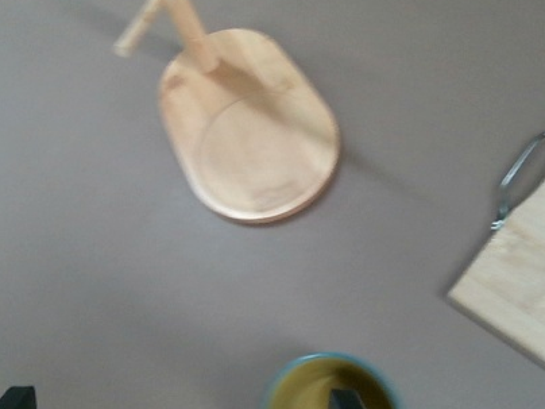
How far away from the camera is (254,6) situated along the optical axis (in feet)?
1.810

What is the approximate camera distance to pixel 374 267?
42.1cm

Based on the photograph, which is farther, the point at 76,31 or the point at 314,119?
the point at 76,31

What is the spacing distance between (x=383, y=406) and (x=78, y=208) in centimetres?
34.2

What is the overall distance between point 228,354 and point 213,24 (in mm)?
340

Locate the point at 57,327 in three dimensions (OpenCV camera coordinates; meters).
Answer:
(-0.197, 0.113, 0.458)

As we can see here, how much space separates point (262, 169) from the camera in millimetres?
464

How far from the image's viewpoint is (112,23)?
59.0 cm

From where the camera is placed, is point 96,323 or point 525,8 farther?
point 525,8

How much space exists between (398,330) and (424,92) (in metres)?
0.206

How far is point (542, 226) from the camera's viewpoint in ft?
1.284

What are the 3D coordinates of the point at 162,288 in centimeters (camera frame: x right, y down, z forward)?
(-9.7, 7.4, 45.1)

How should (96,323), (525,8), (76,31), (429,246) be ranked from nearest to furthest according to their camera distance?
(429,246), (96,323), (525,8), (76,31)

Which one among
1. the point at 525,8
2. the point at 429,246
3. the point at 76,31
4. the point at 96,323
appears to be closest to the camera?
the point at 429,246

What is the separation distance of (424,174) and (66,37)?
17.06 inches

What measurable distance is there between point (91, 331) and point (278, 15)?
0.359m

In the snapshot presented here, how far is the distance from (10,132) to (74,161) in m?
0.102

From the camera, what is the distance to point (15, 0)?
0.645 meters

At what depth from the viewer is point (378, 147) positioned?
460mm

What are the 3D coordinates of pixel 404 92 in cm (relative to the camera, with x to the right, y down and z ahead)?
(11.3, -9.7, 47.5)

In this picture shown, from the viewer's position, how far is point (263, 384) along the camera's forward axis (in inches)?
15.86

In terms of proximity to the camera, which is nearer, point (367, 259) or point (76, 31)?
point (367, 259)

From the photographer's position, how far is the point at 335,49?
50.9cm
